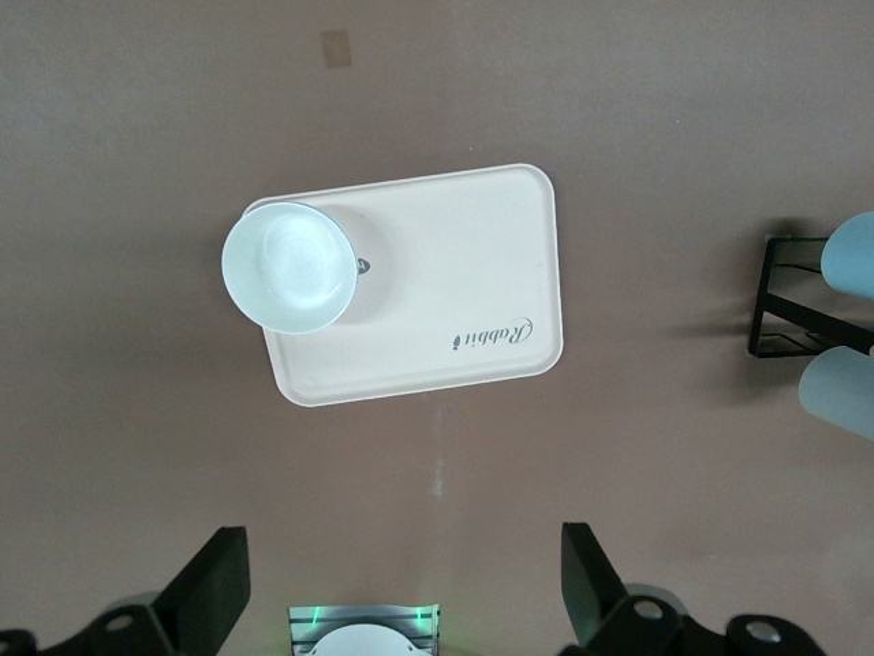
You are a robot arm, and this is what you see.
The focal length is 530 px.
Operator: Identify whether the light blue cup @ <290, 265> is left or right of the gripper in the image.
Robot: left
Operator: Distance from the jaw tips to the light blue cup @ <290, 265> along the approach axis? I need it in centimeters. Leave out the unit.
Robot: 35.7
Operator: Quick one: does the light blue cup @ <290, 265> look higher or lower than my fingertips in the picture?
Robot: higher
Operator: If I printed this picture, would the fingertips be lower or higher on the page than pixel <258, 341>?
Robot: lower
